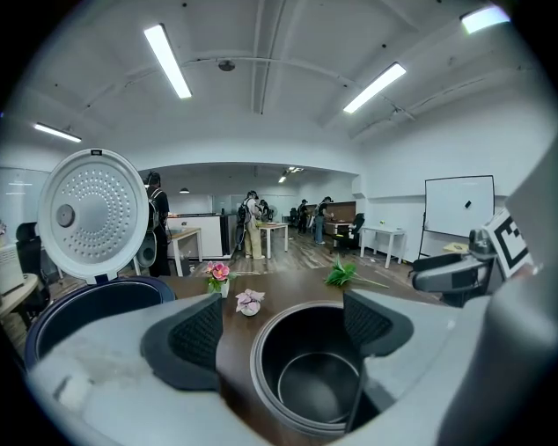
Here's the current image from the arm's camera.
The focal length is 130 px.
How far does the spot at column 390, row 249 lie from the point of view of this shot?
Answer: Maybe 202 cm.
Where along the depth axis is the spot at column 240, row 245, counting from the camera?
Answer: Depth: 351 cm.
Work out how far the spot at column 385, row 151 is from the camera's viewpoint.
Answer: Its depth is about 235 cm.
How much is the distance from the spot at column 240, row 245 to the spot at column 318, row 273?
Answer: About 312 cm.
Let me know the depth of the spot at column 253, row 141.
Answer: Somewhere near 263 cm.
